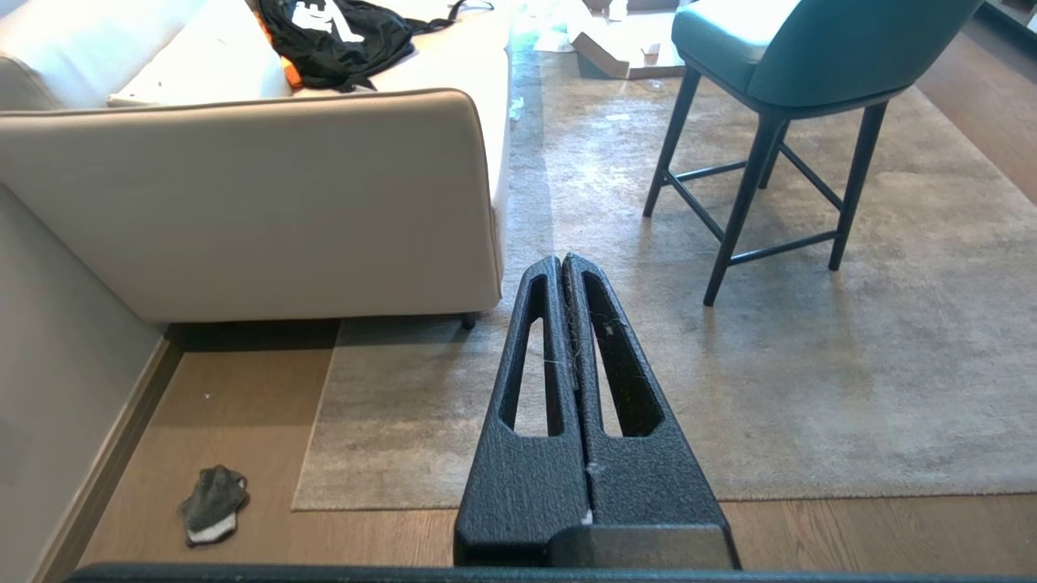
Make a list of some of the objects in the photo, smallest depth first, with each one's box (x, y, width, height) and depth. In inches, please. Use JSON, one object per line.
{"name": "teal bar stool", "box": [643, 0, 340, 306], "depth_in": 35.7}
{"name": "beige sofa", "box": [0, 0, 510, 322], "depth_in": 37.0}
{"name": "gray sock", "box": [178, 466, 70, 81], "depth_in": 40.9}
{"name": "white cushion", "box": [108, 0, 184, 106], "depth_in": 42.2}
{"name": "gray rug", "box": [294, 43, 743, 466], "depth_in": 47.4}
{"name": "black drawstring bag", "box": [257, 0, 209, 92], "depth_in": 51.8}
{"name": "cardboard box", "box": [566, 0, 119, 79], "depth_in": 83.6}

